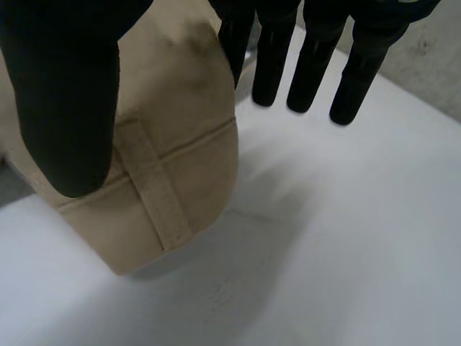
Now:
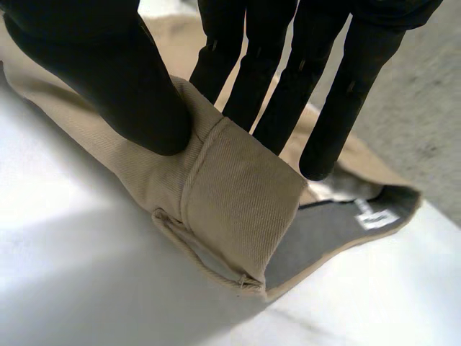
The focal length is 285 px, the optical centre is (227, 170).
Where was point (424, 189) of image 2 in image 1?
[420, 89]
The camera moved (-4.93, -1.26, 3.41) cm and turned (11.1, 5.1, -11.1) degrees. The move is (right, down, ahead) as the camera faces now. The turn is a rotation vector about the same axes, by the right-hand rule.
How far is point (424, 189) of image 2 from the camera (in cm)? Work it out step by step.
Match in image 1: (420, 89)
Lens distortion: small
With the camera's turn undone = (420, 89) rotated by (-11.1, -5.1, 11.1) degrees = (387, 182)
Parallax in x = 387 − 424 = -37 px
Pixels from centre = 387 − 227 = 160 px
Depth = (focal length × move right − pixels from centre × move ahead) ÷ parallax = (285 × (-4.93) − 160 × 3.41) ÷ (-37) = (-1405.05 − 545.6) ÷ (-37) = -1950.65 ÷ (-37) = 52.7 cm
